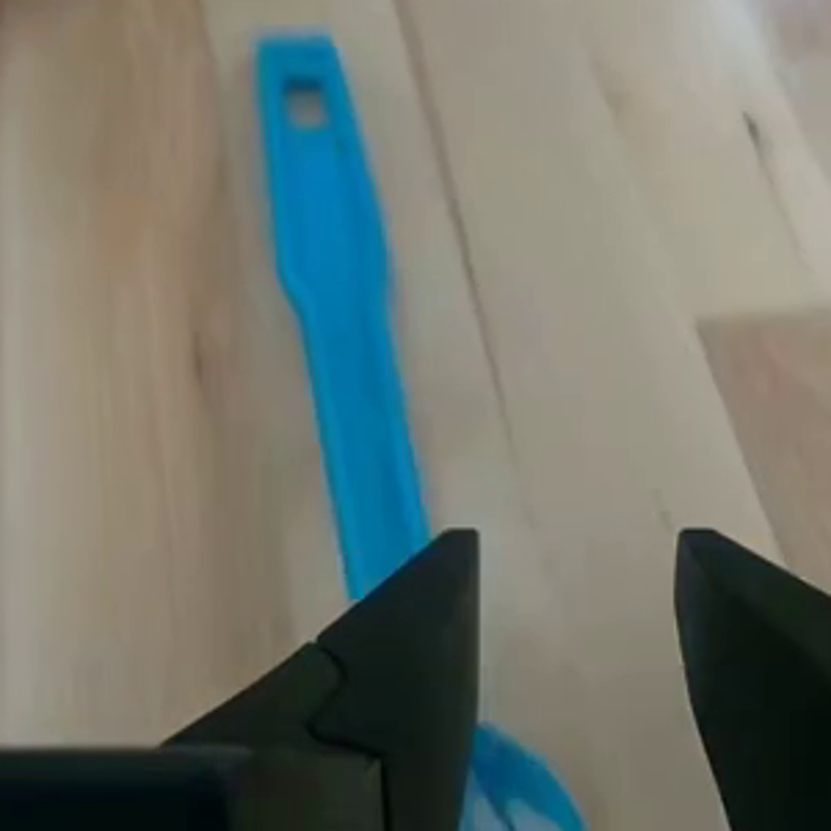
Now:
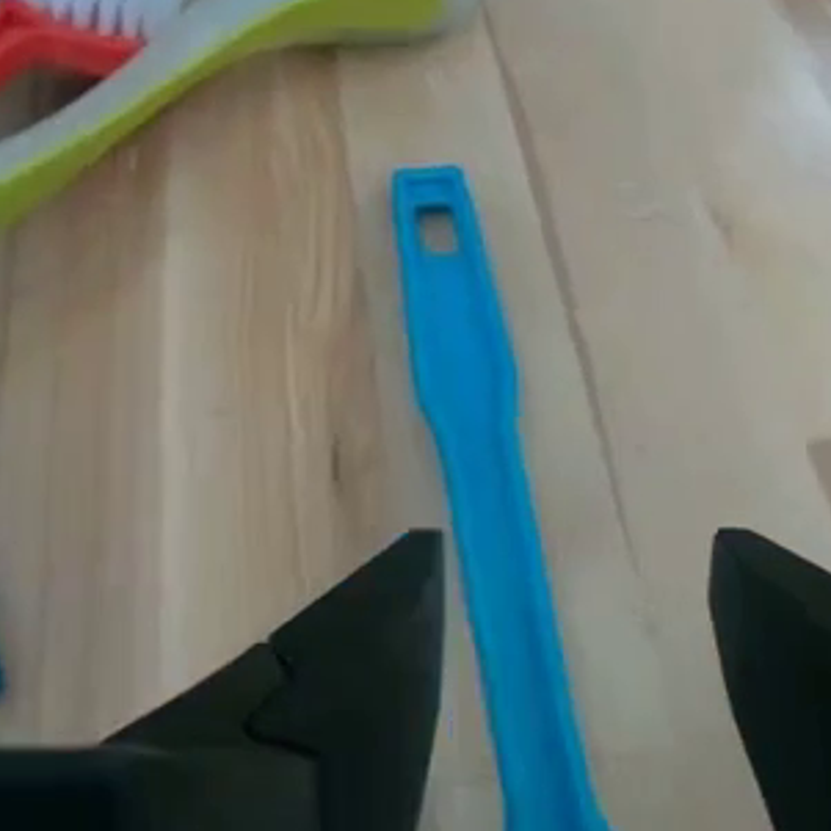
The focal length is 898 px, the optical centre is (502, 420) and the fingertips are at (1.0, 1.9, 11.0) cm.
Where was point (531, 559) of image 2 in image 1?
[400, 450]
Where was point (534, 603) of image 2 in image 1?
[400, 489]
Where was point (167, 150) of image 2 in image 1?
out of view
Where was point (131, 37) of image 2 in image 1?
out of view
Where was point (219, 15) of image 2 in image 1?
out of view
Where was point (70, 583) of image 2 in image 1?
out of view
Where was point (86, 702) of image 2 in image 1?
out of view
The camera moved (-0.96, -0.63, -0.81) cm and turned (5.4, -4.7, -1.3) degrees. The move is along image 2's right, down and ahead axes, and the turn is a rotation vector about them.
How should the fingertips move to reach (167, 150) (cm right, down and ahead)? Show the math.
Match in image 1: out of view, so can't triangulate
Depth ~ 21.8 cm
Right of the camera = (x - centre x) * depth / focal length = (167 - 502) * 21.8 / 898 = -8.1 cm
Down from the camera = (y - centre y) * depth / focal length = (150 - 420) * 21.8 / 898 = -6.6 cm
Offset = (right, down, depth) - fingertips = (-8.1, -6.6, 21.8) - (1.0, 1.9, 11.0) = (-9.1, -8.5, 10.8) cm
Would closing now pinch that exact spot? no
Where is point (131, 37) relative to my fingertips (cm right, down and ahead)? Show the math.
Match in image 1: out of view, so can't triangulate
Depth ~ 20.5 cm
Right of the camera = (x - centre x) * depth / focal length = (131 - 502) * 20.5 / 898 = -8.5 cm
Down from the camera = (y - centre y) * depth / focal length = (37 - 420) * 20.5 / 898 = -8.7 cm
Offset = (right, down, depth) - fingertips = (-8.5, -8.7, 20.5) - (1.0, 1.9, 11.0) = (-9.5, -10.6, 9.5) cm
Would closing now pinch that exact spot? no
